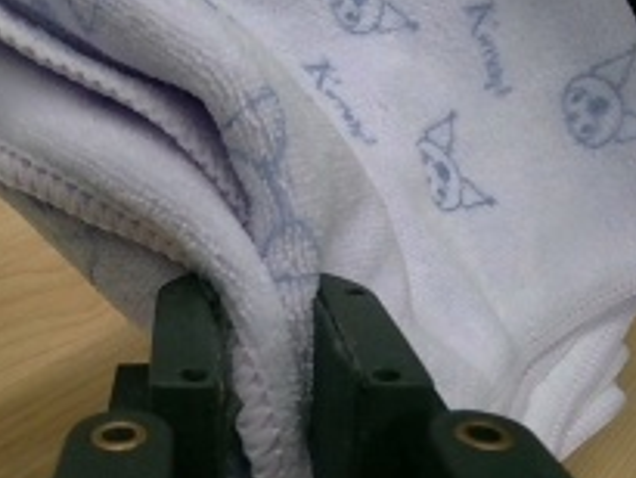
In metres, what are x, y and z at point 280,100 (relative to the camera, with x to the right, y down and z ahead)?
(-0.006, -0.020, 0.099)

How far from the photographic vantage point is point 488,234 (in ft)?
0.62

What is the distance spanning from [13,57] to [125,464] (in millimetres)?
67

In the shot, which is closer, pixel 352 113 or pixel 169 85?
pixel 169 85

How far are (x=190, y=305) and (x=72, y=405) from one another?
0.17 metres

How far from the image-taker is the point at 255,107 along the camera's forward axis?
96 millimetres

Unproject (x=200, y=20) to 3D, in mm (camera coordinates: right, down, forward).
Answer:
(-17, -31, 96)

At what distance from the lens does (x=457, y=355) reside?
16.3 centimetres

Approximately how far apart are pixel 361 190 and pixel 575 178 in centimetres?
10.0

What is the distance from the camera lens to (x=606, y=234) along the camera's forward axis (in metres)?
0.20

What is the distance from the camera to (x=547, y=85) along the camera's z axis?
0.674 feet

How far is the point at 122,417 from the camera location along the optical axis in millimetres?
70

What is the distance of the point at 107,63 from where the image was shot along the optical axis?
0.313ft

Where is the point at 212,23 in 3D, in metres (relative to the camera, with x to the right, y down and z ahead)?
(-0.015, -0.031, 0.097)

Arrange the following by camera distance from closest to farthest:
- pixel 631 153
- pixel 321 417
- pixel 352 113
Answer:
pixel 321 417
pixel 352 113
pixel 631 153

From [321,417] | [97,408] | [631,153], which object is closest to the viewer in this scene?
[321,417]

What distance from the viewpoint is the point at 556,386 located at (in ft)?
0.63

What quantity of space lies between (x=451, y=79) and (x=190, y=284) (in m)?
0.12

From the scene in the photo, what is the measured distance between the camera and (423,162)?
18.5cm

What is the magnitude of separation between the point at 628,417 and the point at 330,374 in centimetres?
25.7

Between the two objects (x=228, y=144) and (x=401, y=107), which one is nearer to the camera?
(x=228, y=144)

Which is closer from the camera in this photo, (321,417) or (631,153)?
(321,417)
